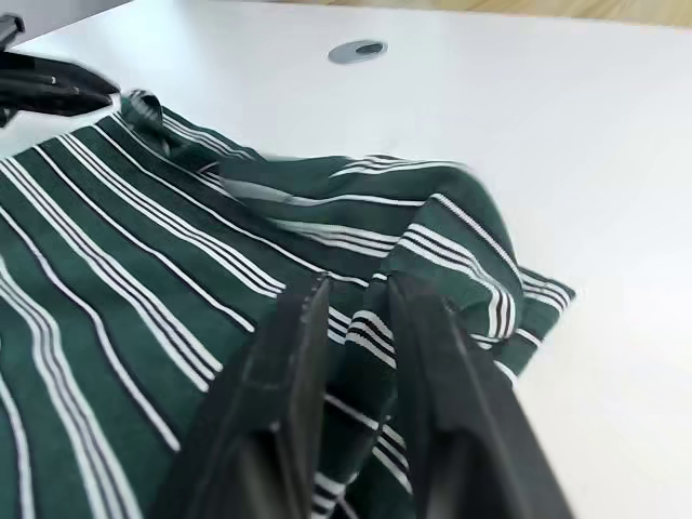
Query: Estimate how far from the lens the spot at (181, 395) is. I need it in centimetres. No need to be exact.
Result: It's about 14 cm away.
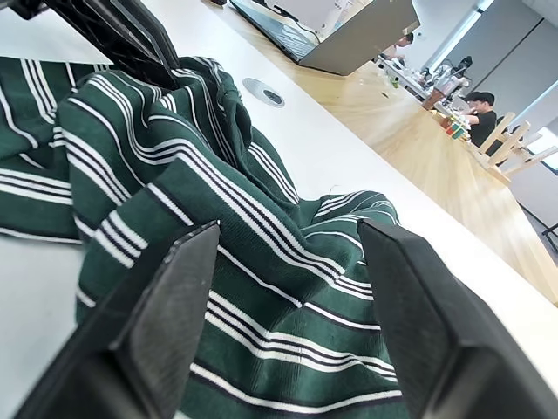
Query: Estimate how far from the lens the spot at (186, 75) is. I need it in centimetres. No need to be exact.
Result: It's about 19 cm away.
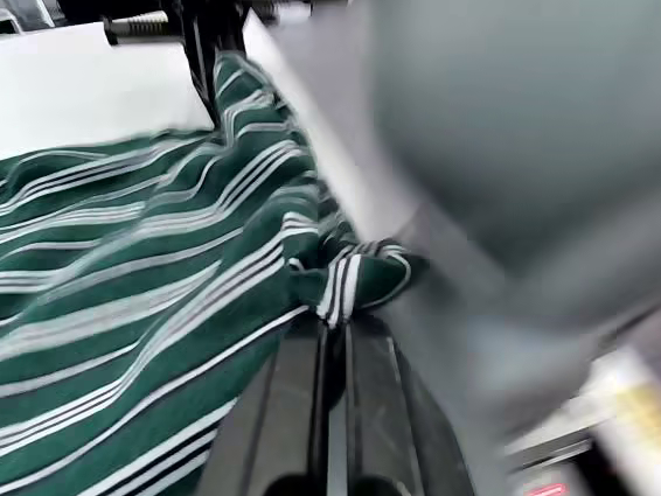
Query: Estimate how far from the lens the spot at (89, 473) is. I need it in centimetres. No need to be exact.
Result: It's about 10 cm away.
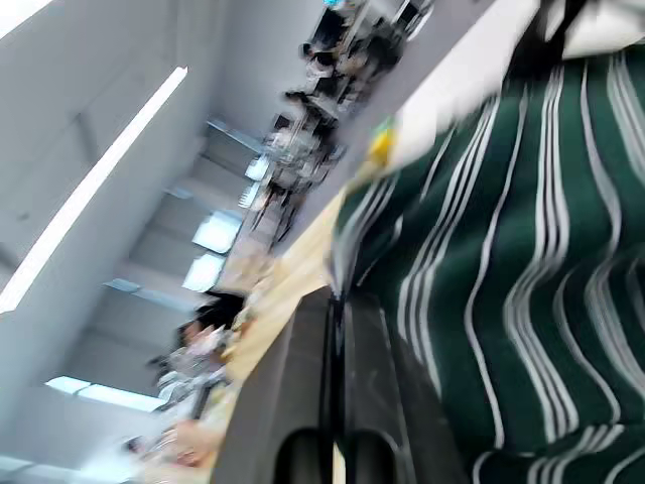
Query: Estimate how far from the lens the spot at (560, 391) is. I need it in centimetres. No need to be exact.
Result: It's about 14 cm away.
